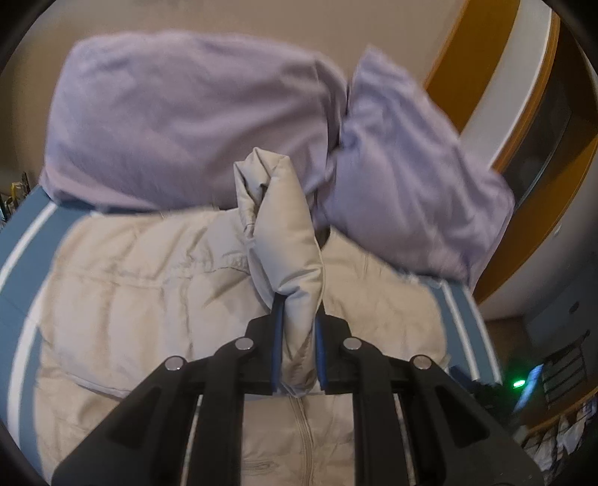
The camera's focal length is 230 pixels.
Estimate the distance between the camera and the sleeve at pixel (288, 232).
(a) 21.6 cm (b) 11.0 cm
b

How far is it from the spot at (408, 247) over to the sleeve at pixel (288, 232)?
(a) 9.7 cm (b) 15.4 cm (c) 24.5 cm (d) 38.9 cm
d

What is the distance between the camera and the spot at (274, 212)?
(a) 7.8 cm (b) 11.3 cm
b

How far from the camera would you say the spot at (206, 168) is?
(a) 17.2 cm (b) 52.6 cm (c) 9.8 cm (d) 30.0 cm
d

Check whether the distance from the camera to the spot at (438, 154) exceeds 55 cm.
(a) Yes (b) No
b

What's the range from the camera to the spot at (428, 346)?
(a) 52.1 cm (b) 26.1 cm (c) 13.1 cm (d) 6.5 cm
b

